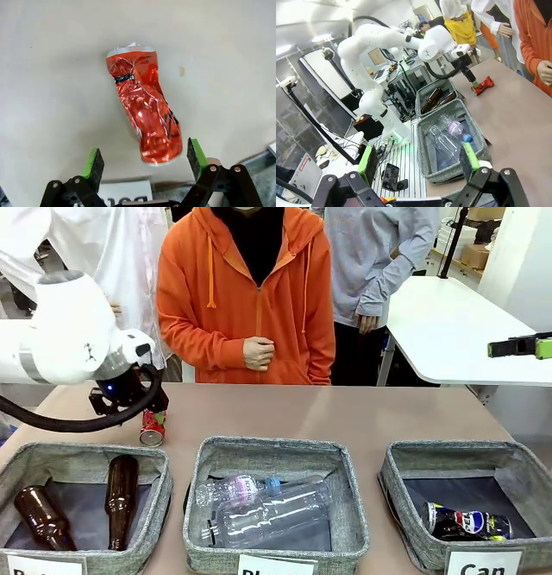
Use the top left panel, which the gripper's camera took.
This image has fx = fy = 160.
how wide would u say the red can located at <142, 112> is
42 mm
